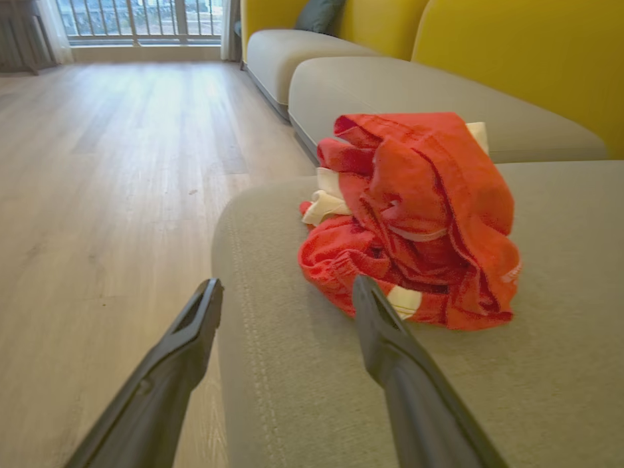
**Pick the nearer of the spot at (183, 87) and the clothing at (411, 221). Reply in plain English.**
The clothing at (411, 221) is closer.

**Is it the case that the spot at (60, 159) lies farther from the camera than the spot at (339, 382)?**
Yes

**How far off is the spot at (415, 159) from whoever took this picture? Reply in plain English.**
0.23 m, roughly.

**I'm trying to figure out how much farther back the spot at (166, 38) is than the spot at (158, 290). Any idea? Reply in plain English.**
Around 2.55 m deeper.

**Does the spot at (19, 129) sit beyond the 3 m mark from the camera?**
No

